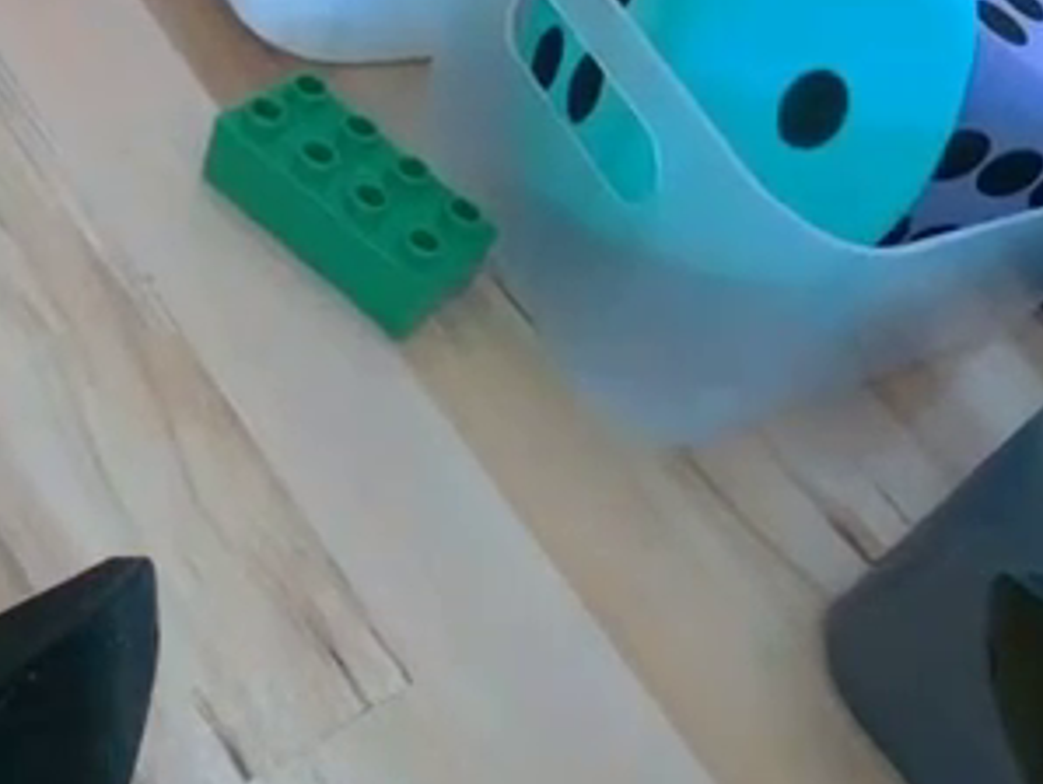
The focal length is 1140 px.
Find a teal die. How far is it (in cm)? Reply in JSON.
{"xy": [771, 43], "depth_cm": 23.5}
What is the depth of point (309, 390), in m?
0.25
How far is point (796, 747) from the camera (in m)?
0.24
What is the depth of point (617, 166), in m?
0.24
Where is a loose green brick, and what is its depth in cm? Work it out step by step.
Location: (355, 201)
Opposite edges: (236, 106), (456, 290)
Apparent span = sqrt((456 - 236)^2 + (290 - 106)^2) = 287 px
Physical span: about 6.6 cm
Distance from the camera = focal length * physical span / apparent span = 1140 * 6.6 / 287 = 26.2 cm
